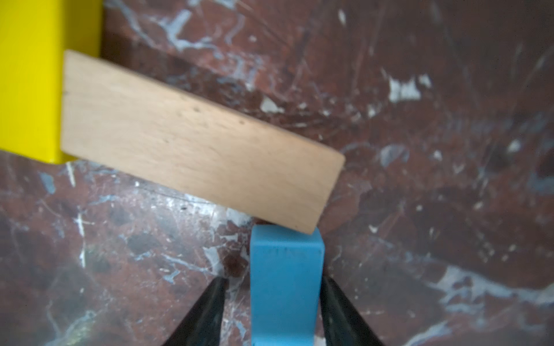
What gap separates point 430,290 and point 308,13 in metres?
0.129

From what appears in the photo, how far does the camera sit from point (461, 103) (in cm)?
7.4

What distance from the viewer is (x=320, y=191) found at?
69 mm

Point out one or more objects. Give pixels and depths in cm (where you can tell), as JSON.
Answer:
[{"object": "yellow neck block", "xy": [29, 77]}, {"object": "blue leg block", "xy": [286, 270], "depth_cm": 7.8}]

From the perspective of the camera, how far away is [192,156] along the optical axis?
2.59 inches

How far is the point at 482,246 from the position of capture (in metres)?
0.091

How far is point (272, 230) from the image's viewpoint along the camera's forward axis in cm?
8.1

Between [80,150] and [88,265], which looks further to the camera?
[88,265]

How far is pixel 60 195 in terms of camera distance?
0.084 m

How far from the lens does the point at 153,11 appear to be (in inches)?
2.59

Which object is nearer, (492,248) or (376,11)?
(376,11)

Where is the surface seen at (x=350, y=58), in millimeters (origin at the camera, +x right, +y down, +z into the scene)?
(28, -39, 70)

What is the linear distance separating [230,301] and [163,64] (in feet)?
0.341

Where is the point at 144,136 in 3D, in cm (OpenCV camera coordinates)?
(-4.1, -1.1, 6.4)

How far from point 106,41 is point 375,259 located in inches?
5.41

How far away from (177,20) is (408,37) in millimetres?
80

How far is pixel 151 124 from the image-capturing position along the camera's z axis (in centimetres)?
6.3
